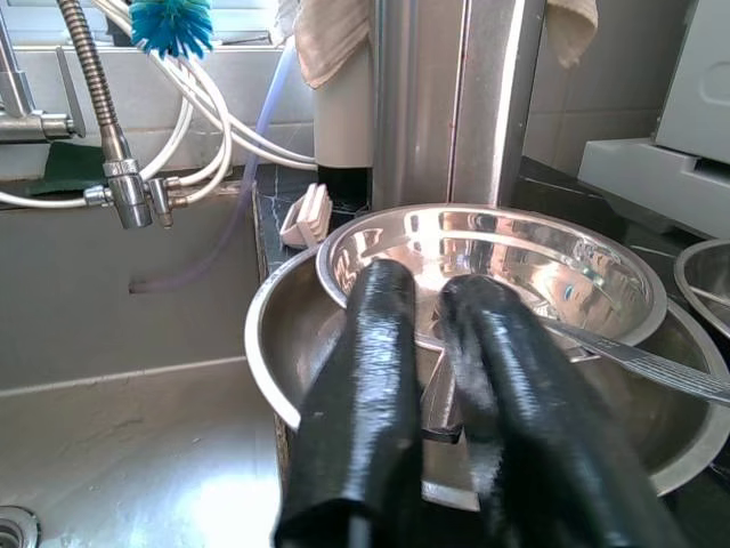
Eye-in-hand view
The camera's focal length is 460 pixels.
the point at (522, 260) distance from viewpoint - 24 centimetres.
the point at (505, 19) distance from viewpoint - 27 centimetres.
the point at (350, 102) distance from viewpoint - 39 centimetres.
the point at (9, 419) distance from viewpoint - 50 centimetres.
the point at (355, 69) distance from viewpoint - 37 centimetres.
the point at (14, 88) distance from viewpoint - 41 centimetres.
Euclidean the point at (522, 260)–the point at (505, 19) - 15 centimetres.
camera range to the point at (386, 53) - 29 centimetres.
